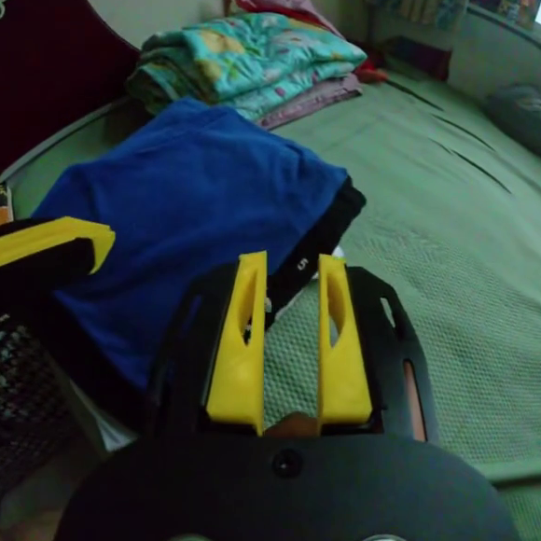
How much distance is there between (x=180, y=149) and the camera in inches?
11.58

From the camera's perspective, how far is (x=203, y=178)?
28.9cm

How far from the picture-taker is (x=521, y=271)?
1.211 ft

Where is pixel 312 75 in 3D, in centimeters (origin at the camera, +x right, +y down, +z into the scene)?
(9.9, -52.2, 57.5)

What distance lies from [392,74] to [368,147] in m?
0.78

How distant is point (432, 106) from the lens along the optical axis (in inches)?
30.86

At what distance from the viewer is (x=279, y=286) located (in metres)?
0.28

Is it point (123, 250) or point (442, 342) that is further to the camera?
point (442, 342)

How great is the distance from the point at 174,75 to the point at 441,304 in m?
0.69

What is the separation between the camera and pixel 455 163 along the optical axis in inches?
22.11

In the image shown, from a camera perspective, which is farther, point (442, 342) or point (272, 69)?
point (272, 69)

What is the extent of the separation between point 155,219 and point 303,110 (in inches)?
23.00

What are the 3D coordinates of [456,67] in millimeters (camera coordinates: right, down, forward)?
(953, -1082, 888)

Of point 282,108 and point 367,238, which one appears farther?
point 282,108

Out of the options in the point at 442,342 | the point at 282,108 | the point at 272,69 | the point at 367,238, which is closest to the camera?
the point at 442,342

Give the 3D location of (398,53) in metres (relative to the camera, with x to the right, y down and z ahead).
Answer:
(0.687, -1.223, 1.037)

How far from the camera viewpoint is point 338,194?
0.30 m

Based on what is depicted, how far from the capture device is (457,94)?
0.91 metres

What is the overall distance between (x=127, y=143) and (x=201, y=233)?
0.547ft

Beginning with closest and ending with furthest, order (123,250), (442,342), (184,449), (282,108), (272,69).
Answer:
(184,449) < (123,250) < (442,342) < (272,69) < (282,108)

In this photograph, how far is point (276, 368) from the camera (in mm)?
309

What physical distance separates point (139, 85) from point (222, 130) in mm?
426

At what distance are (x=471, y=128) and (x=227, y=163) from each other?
39.65 inches
